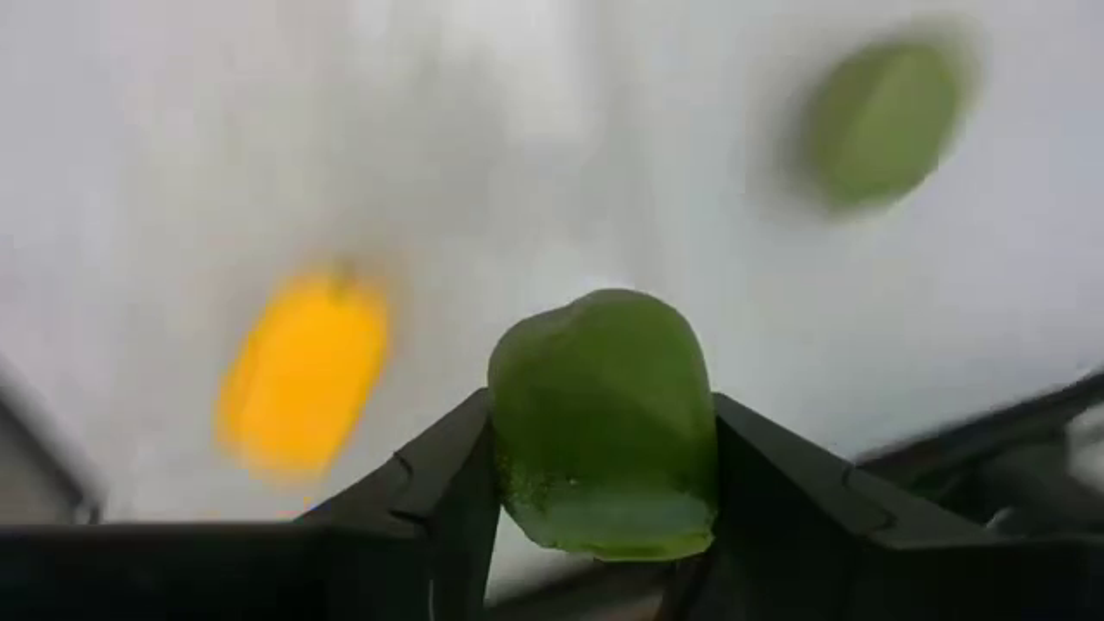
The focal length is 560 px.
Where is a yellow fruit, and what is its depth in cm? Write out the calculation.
Location: (304, 371)
Edges: (255, 468), (350, 280)
Size in the image = √((350 − 255)² + (468 − 280)²) = 211 px
Physical size ≈ 6.4 cm
Distance from the camera = focal length × physical size / size in the image = 560 × 6.4 / 211 = 17.0 cm
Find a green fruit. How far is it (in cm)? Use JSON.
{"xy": [887, 104], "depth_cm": 19.0}
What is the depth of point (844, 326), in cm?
24.2
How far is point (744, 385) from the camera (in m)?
0.245
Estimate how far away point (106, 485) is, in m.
0.217
